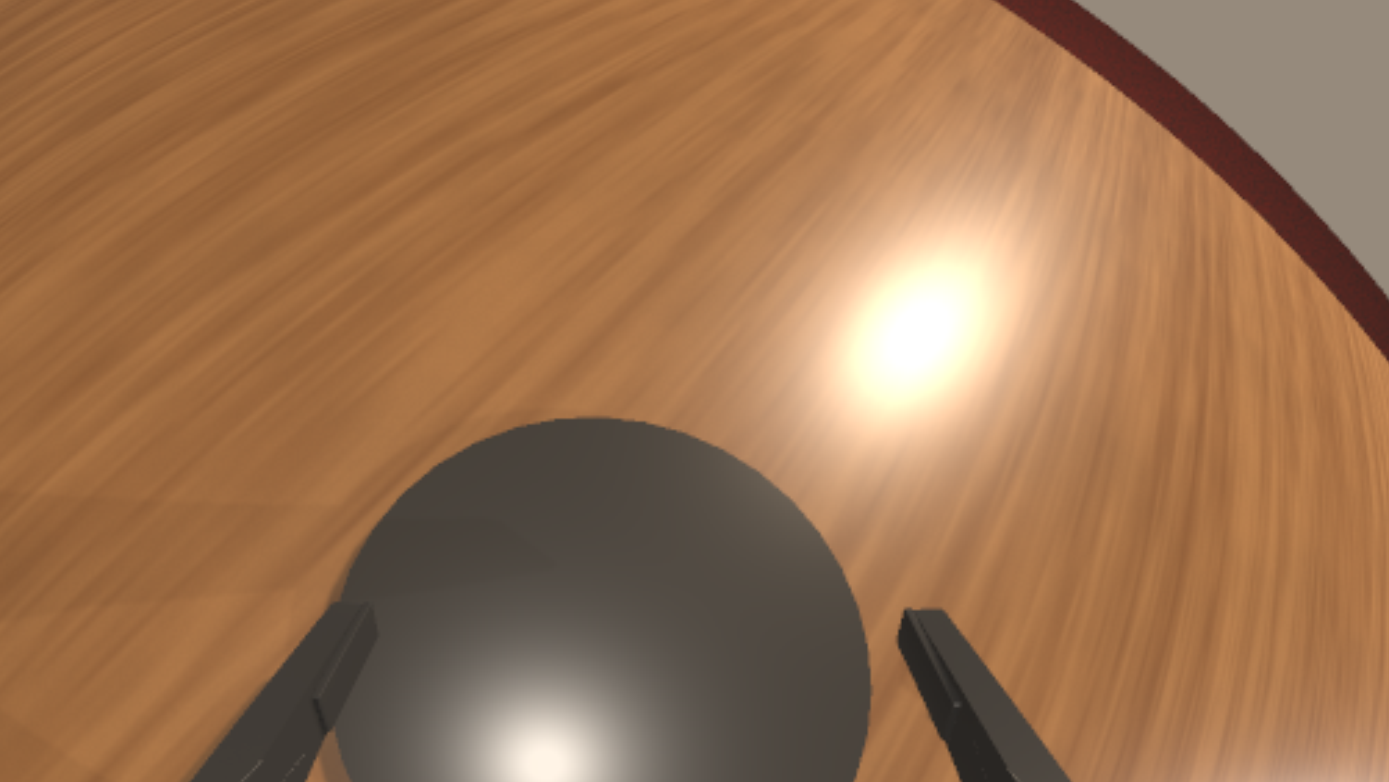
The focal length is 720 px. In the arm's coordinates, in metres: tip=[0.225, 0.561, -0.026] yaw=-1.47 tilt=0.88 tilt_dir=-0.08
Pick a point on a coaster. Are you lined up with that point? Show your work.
Coaster: at (603, 655)
Spot straight below the gripper: (614, 652)
Error right in the picture ≈ -0.002 m
Error up in the picture ≈ -0.001 m
Picture right, in the arm's axes = (cos(yaw), sin(yaw)) = (cos(-1.47), sin(-1.47)) = (0.101, -0.995)
Picture up, in the arm's axes = (-sin(yaw), cos(yaw)) = (0.995, 0.101)
Move = error right × picture right + error up × picture up = -0.002 × (0.101, -0.995) + (-0.001) × (0.995, 0.101) = (-0.001, 0.002) m
Target = tip + move = (0.225, 0.561) + (-0.001, 0.002) = (0.224, 0.563) m
Distance to move = √((-0.001)² + 0.002²) = 0.002 m
Lined up (within 0.02 m)? 0.002 < 0.02, so yes
